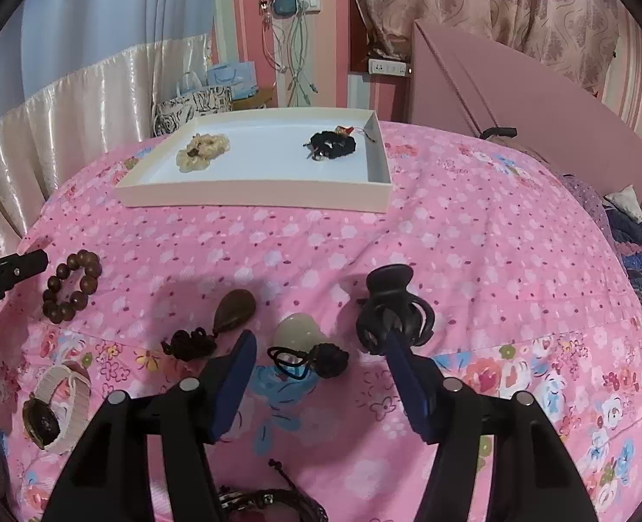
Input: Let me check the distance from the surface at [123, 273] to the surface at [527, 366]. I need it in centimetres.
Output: Looks like 35.8cm.
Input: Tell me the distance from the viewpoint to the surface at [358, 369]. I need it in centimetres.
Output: 15.3cm, roughly.
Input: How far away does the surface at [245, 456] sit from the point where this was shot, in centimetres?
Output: I'd say 11.5cm.
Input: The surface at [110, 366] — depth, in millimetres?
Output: Depth: 143mm.
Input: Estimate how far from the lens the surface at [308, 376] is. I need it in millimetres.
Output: Its depth is about 151mm.
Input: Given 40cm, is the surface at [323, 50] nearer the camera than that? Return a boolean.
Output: False
